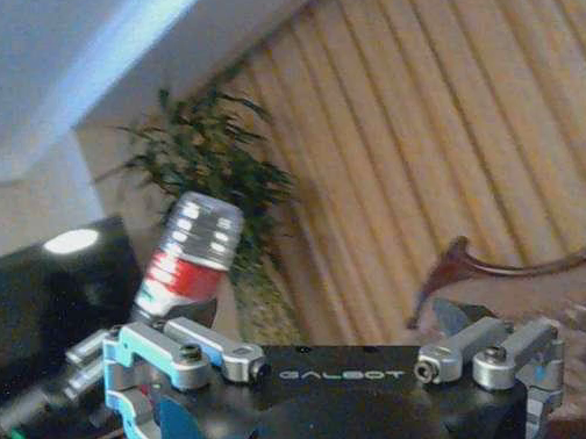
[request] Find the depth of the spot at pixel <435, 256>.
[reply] 2.3 metres
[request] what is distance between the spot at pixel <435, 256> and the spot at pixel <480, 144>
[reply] 0.6 metres
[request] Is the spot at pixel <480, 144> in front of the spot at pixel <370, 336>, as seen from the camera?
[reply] yes
